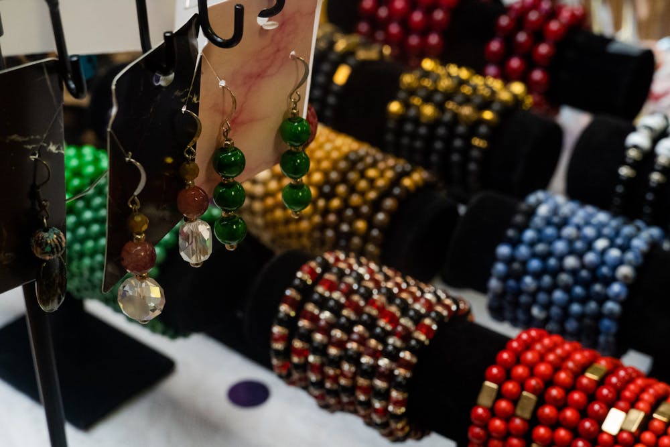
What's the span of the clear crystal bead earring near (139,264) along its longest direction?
0.045 metres
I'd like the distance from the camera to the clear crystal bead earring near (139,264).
0.345 metres
